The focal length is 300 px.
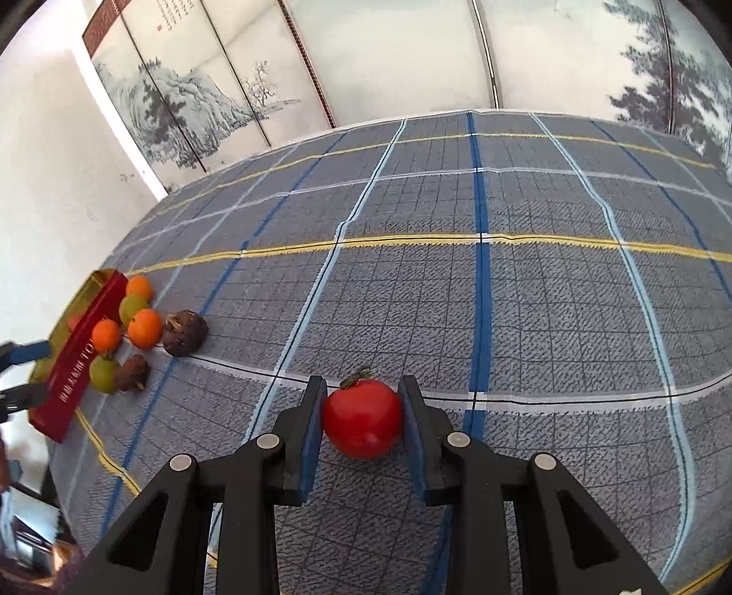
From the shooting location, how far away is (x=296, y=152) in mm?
452

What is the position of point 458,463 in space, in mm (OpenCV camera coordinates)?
(24, 43, 65)

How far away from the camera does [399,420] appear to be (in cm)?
10.2

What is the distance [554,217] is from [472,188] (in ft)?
0.246

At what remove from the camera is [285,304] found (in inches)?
7.65

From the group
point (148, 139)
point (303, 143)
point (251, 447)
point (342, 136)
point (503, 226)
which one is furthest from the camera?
point (148, 139)

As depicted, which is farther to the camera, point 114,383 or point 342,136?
point 342,136

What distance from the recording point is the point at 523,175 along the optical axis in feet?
0.738

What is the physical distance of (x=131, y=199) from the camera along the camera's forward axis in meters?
1.392

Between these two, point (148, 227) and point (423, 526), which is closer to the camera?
point (423, 526)

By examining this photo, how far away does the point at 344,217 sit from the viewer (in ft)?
0.819

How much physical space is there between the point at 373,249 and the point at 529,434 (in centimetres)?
15.3

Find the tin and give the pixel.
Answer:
[83, 362]

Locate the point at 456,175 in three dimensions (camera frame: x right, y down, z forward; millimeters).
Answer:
(85, -114, 250)

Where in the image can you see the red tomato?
(363, 417)

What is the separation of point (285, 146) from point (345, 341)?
1.651 ft

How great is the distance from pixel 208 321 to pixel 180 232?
0.274m

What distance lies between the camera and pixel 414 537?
8.5cm

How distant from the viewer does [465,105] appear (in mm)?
645
